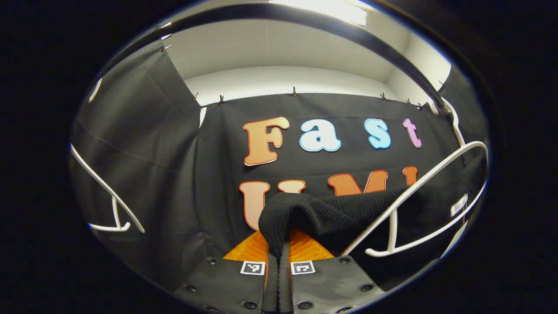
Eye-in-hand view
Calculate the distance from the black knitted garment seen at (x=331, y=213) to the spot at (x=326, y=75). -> 77.6 in or so.
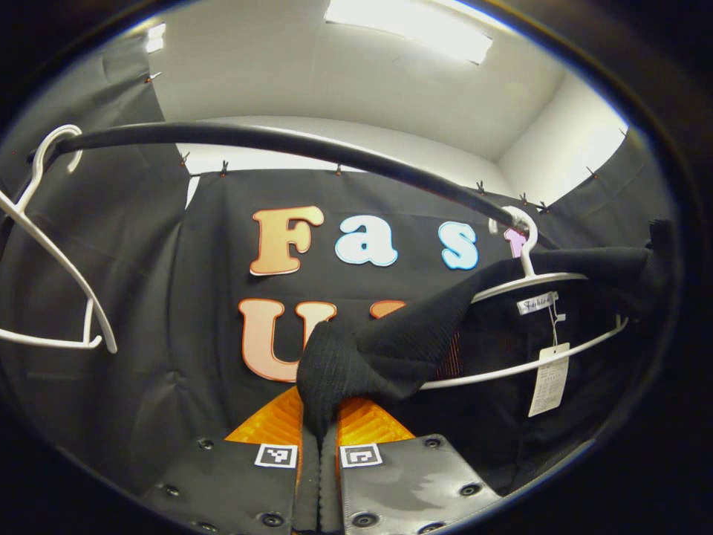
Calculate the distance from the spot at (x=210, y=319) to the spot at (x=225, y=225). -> 17.3 in or so.
